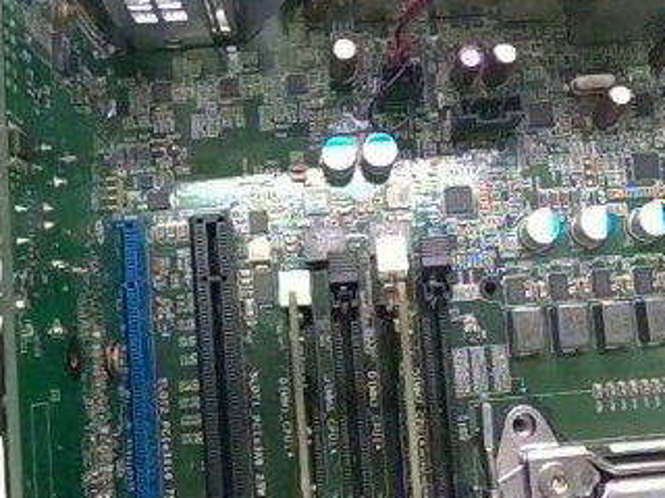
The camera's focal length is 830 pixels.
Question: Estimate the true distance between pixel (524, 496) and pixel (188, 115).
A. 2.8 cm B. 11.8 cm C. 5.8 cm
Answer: B

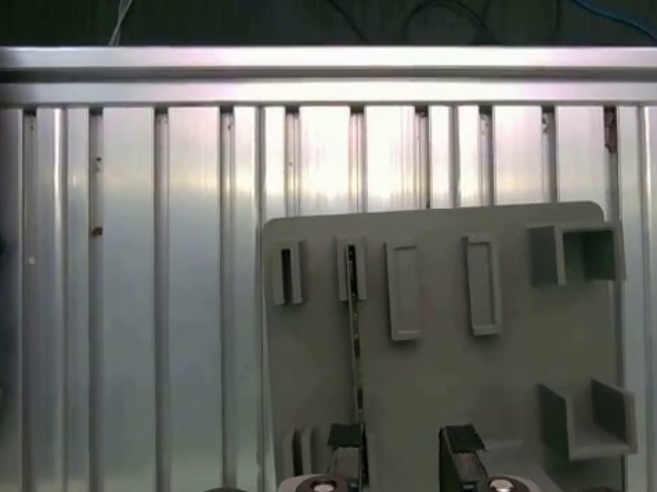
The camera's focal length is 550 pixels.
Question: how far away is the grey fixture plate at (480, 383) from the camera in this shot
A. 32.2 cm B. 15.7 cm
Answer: A

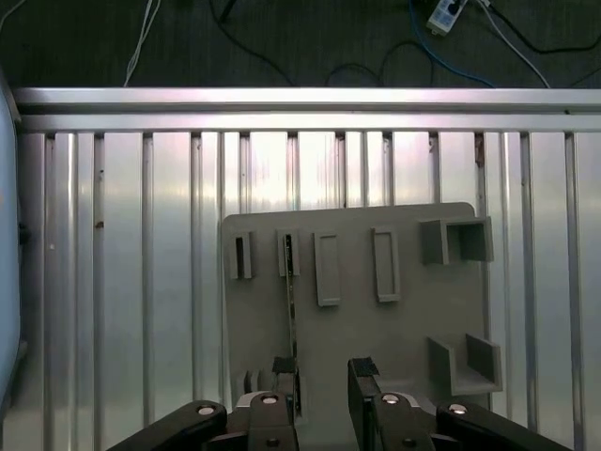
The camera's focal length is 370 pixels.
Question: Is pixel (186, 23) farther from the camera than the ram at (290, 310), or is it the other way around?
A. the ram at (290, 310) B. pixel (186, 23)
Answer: B

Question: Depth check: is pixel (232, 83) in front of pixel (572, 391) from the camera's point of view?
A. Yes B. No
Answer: B

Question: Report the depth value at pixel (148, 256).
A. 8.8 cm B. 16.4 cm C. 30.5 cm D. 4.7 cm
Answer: C

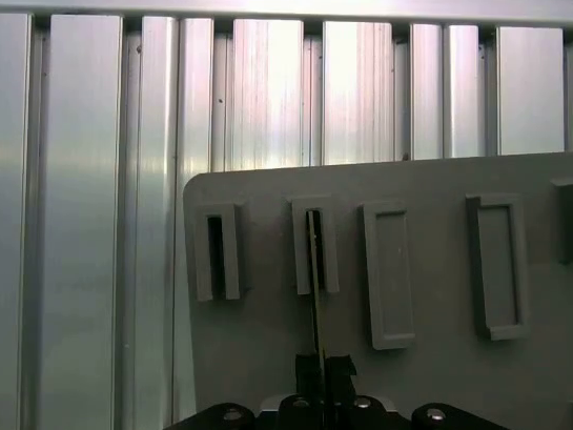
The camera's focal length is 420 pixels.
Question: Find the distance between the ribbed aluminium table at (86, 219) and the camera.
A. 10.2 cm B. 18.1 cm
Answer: B

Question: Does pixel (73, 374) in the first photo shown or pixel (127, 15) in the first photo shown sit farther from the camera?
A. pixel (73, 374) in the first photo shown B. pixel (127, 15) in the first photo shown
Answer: B

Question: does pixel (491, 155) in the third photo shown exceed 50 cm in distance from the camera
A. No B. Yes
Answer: A

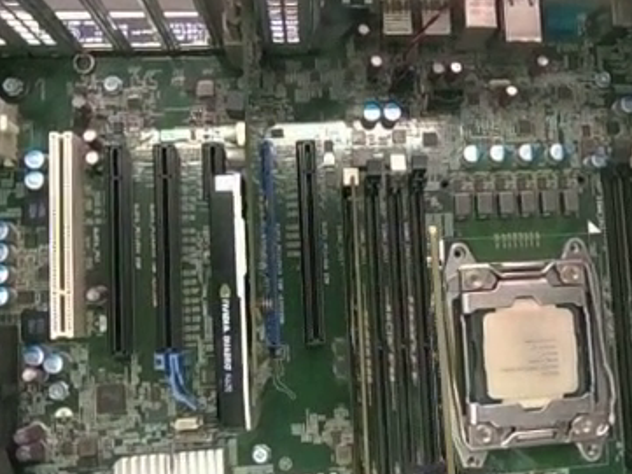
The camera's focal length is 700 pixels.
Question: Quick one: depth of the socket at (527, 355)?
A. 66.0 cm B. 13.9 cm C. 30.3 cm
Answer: C

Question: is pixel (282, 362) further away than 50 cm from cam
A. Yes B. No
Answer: B

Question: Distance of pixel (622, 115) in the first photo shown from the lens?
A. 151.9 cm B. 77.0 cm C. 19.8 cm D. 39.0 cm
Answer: C

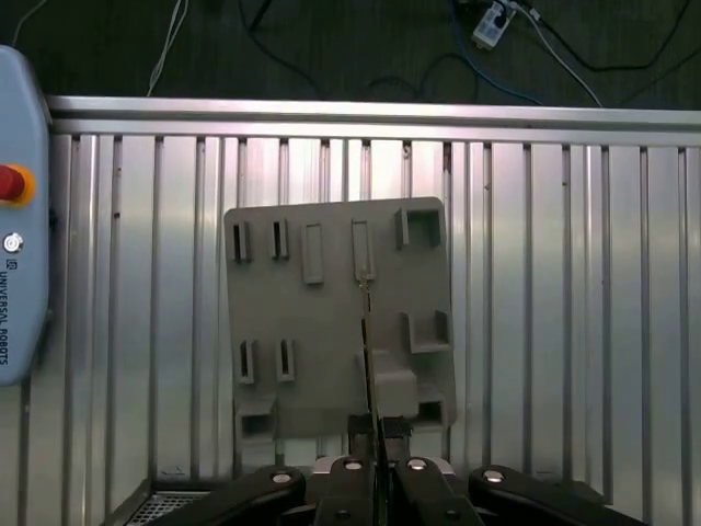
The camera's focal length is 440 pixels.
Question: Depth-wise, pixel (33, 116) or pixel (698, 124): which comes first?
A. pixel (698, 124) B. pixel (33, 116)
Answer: B

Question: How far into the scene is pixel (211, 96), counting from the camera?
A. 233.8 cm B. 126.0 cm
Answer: B

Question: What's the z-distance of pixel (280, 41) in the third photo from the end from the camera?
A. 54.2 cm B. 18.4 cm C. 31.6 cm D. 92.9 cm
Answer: B

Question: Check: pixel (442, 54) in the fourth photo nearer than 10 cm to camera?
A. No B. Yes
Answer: A

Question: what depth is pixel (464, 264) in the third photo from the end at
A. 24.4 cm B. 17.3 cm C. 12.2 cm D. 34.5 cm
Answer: B

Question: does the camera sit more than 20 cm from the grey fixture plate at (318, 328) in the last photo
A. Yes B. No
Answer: A

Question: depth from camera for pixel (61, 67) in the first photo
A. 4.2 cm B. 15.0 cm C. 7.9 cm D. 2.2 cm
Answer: B

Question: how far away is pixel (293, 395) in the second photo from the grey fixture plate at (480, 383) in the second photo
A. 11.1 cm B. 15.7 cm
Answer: A

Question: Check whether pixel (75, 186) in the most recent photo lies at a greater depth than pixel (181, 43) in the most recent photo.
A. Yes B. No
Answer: B

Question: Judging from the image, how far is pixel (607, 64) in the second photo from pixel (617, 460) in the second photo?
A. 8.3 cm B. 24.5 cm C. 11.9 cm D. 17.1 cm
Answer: B

